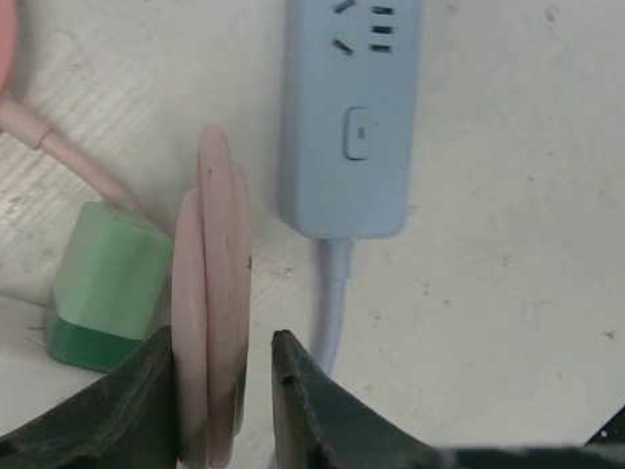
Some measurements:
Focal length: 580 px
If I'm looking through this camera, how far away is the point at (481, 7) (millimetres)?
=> roughly 251 millimetres
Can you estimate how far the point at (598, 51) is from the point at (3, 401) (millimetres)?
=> roughly 273 millimetres
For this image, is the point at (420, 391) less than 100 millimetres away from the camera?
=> no
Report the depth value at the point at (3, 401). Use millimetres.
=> roughly 165 millimetres
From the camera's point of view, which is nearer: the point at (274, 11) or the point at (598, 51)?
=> the point at (274, 11)
